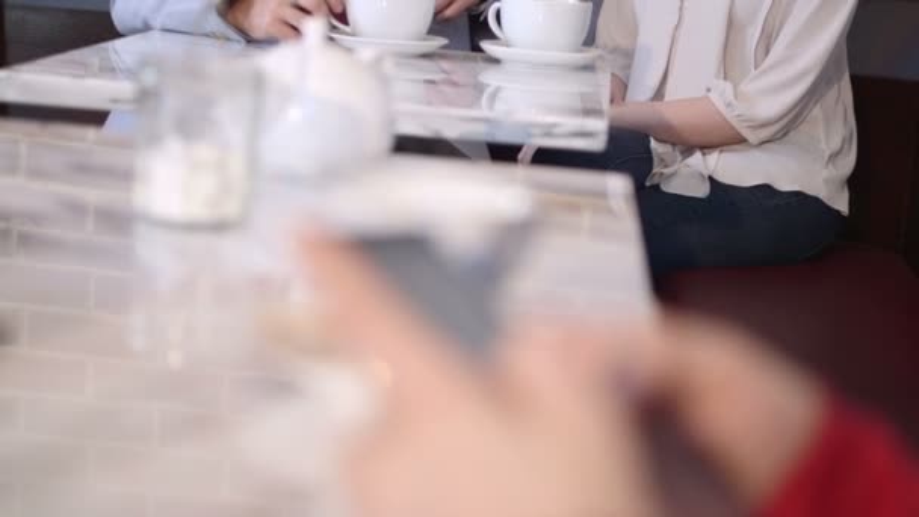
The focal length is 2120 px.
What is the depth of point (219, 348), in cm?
155.3
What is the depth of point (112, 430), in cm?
146.7
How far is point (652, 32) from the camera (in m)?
2.96
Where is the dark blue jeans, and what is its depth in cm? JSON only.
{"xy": [712, 215], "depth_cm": 274.4}
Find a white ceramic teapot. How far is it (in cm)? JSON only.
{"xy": [322, 108], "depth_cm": 185.4}
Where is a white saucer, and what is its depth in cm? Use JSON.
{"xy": [540, 55], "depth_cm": 256.7}
